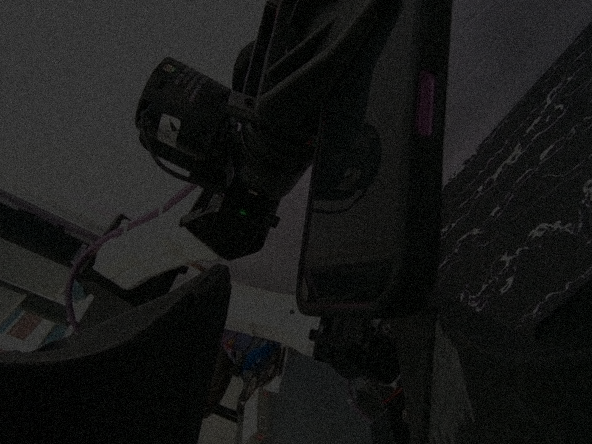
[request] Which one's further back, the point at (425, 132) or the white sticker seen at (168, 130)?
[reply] The white sticker seen at (168, 130).
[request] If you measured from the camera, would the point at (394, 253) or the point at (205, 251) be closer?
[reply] The point at (394, 253).
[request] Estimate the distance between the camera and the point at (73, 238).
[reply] 844 millimeters.
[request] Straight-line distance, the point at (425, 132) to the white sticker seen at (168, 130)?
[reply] 226 millimeters.
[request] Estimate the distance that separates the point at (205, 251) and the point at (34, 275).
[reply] 3154 millimeters.
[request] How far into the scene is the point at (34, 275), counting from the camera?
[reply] 2970 millimeters.
